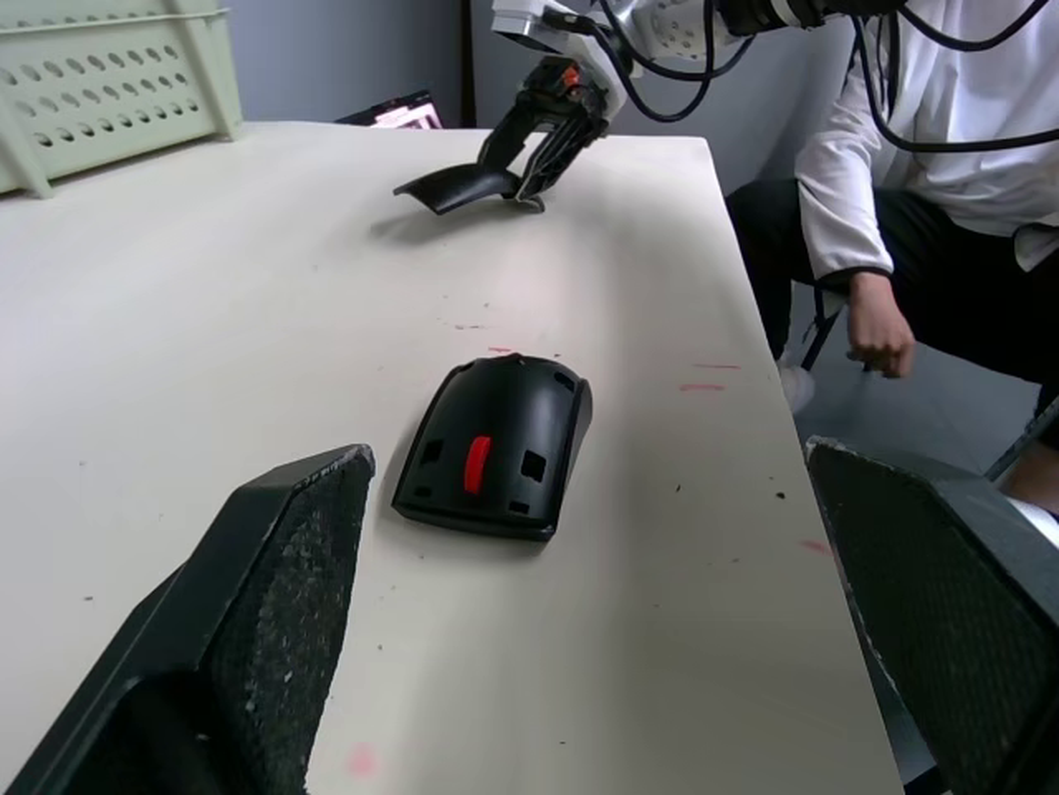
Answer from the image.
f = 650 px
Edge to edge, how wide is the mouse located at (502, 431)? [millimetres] Probably around 58 mm.
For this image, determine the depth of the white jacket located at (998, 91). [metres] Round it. Roughly 0.84 m from the viewpoint.
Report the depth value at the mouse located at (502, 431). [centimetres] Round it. 23 cm or so.
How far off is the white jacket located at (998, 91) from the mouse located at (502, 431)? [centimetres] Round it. About 97 cm, straight-line.
